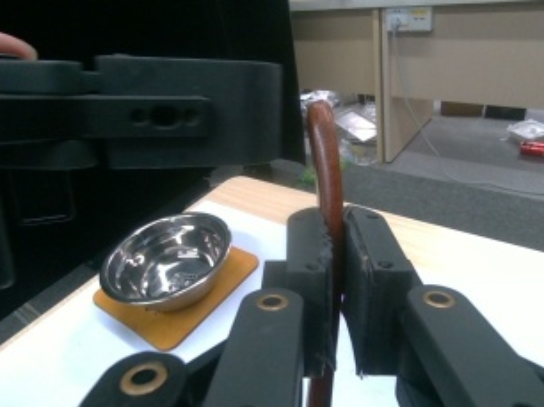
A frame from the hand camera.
Prompt: I'd like the distance from the camera to the steel bowl at (x=159, y=271). Give it in meters. A rough figure will do. Leave out the unit.
Response: 0.43

Prompt: Can I get the width of the steel bowl at (x=159, y=271) (meters)? A rough figure will do. Leave out the unit.
Response: 0.13

Prompt: So how far away from us is the orange-tan coaster at (x=164, y=327) in this picture (meters)? A rough figure will do. Leave out the unit.
Response: 0.38

